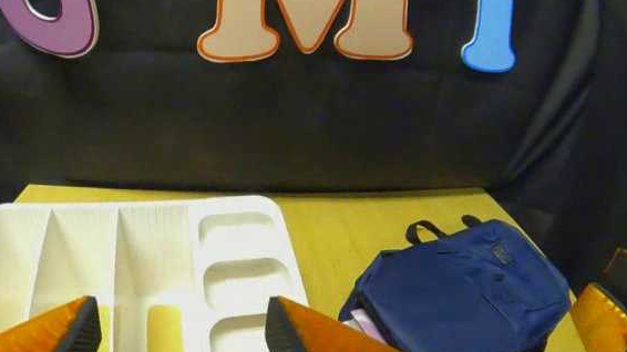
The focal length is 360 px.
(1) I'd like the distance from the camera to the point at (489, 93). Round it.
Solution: It's about 0.67 m away.
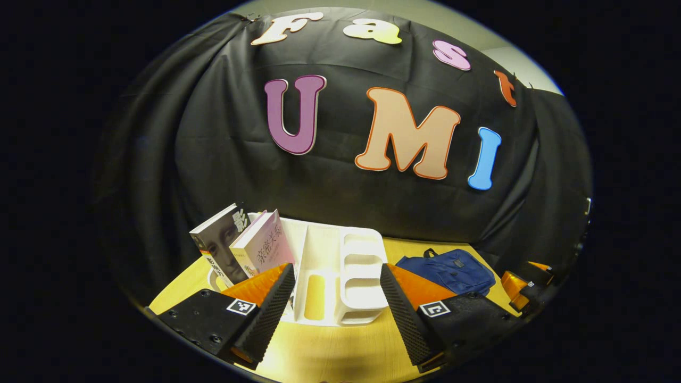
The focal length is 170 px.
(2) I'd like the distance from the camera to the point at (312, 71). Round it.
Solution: It's about 0.40 m away.
